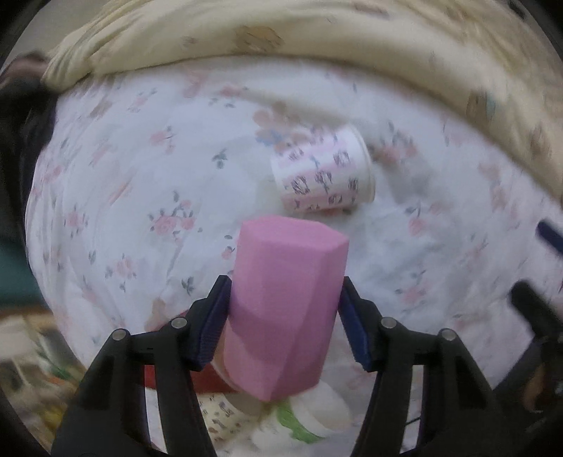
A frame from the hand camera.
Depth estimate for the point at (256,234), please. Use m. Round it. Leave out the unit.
0.09
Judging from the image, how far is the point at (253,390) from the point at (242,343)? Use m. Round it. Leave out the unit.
0.03
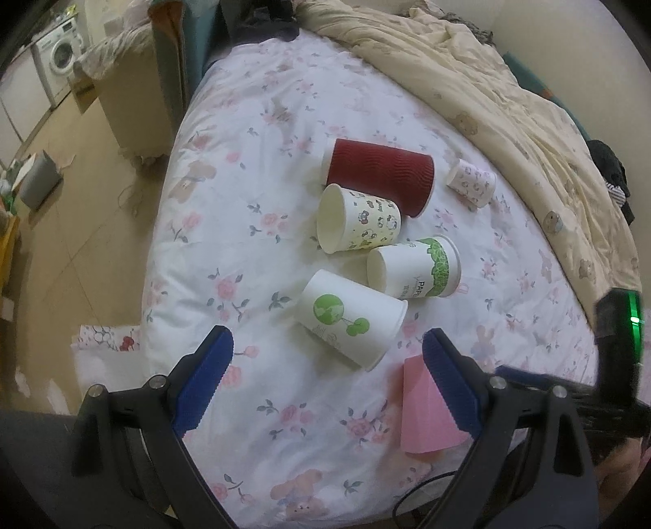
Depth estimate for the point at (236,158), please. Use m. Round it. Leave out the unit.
0.28
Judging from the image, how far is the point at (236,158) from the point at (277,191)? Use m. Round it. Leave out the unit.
0.07
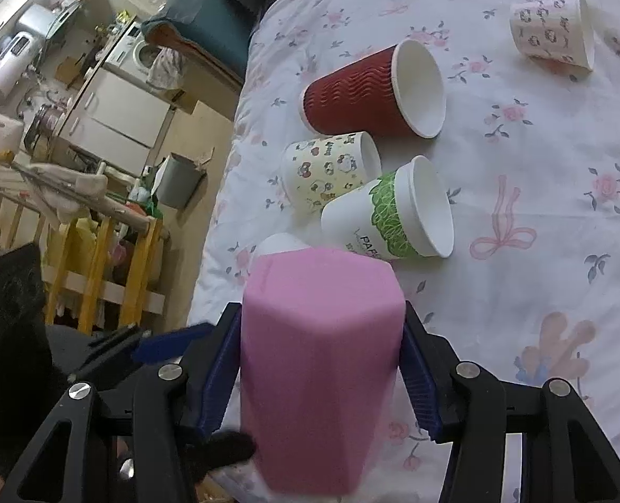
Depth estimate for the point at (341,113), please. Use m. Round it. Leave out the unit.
0.26
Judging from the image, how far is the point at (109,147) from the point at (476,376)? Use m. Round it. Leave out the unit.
2.66
